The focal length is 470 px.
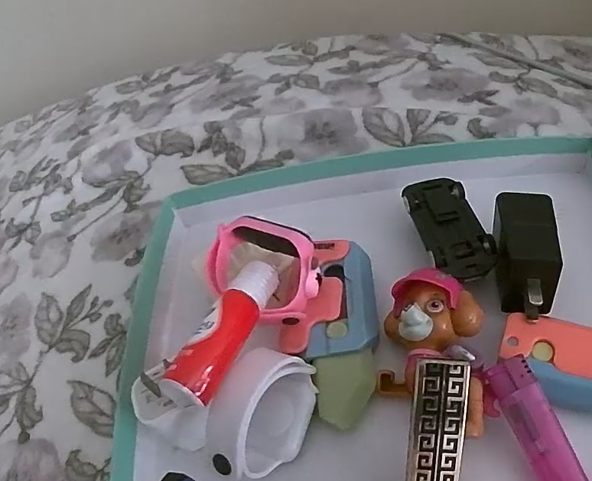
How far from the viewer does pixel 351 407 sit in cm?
20.2

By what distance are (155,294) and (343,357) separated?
12.7 centimetres

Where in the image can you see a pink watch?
(263, 260)

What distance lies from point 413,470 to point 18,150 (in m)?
0.625

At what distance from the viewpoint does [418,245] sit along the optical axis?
0.270 meters

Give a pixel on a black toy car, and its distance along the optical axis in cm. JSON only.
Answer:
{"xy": [450, 225], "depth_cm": 24.5}

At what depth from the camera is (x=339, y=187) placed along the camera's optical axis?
30.9 centimetres

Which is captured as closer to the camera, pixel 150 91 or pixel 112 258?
pixel 112 258

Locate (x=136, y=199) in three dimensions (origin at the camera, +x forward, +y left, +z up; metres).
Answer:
(0.379, 0.134, 0.038)

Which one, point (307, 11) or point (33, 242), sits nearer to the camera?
point (33, 242)

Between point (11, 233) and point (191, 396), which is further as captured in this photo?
point (11, 233)

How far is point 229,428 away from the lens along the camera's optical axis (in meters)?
0.174

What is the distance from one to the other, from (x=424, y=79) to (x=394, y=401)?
0.304 m

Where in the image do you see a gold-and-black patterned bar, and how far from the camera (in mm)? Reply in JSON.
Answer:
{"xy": [435, 451], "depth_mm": 162}

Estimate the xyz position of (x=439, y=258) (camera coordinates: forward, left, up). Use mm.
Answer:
(227, -71, -8)

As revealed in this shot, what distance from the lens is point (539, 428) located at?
0.164 meters

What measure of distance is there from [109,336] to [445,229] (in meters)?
0.219

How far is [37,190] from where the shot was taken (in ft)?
1.492

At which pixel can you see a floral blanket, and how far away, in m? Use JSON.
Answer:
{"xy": [3, 298], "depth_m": 0.355}

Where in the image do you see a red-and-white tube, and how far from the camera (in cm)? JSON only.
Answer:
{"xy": [225, 348], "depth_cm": 18.3}

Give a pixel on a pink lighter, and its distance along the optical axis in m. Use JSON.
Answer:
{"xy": [538, 436], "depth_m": 0.163}

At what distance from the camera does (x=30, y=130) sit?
0.589m

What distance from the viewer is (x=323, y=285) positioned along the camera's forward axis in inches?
9.48
